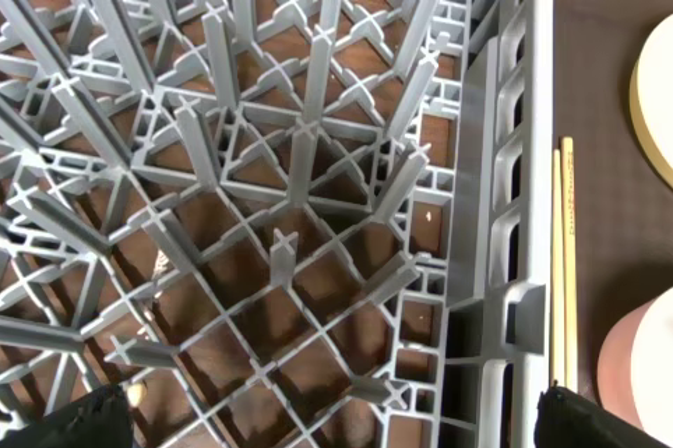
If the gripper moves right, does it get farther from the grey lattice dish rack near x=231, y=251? Yep
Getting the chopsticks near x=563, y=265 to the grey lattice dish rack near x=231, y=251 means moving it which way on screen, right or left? Left
